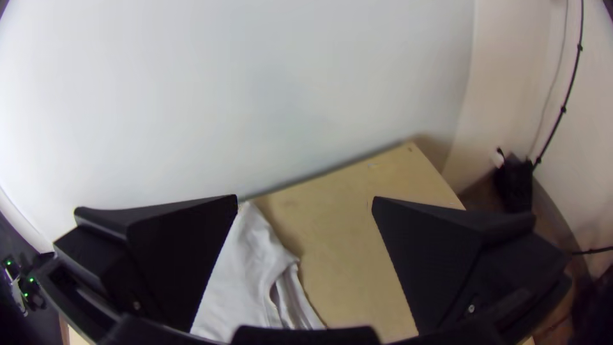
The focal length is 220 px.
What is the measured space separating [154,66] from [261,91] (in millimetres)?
184

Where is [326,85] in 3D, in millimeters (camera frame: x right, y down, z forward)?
(38, -107, 381)

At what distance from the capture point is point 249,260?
13.69 inches

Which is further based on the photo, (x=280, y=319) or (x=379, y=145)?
(x=379, y=145)

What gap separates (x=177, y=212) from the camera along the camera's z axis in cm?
5.9

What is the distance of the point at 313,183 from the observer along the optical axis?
17.69 inches

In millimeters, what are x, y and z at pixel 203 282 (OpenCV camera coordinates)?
(-40, 53, 67)

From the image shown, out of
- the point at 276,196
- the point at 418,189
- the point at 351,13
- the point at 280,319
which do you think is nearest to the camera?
the point at 280,319

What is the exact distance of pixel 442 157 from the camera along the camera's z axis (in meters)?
0.68

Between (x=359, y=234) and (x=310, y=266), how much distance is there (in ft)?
0.33

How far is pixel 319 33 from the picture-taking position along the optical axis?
31.7 centimetres

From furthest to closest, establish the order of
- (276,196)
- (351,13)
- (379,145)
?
(379,145)
(276,196)
(351,13)

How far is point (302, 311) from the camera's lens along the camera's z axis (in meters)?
0.26

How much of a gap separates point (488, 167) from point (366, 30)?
1.22m

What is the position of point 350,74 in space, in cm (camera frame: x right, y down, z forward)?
(8.1, -13.0, 37.9)

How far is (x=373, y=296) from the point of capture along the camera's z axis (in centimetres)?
26.5

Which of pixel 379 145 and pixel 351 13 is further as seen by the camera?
pixel 379 145

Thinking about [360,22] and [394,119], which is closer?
[360,22]

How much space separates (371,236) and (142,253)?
1.183 feet

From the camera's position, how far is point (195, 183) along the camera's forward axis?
42.5 centimetres

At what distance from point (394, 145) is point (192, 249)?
548 millimetres

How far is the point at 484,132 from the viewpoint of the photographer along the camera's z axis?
695 mm

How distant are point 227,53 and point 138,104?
0.587ft
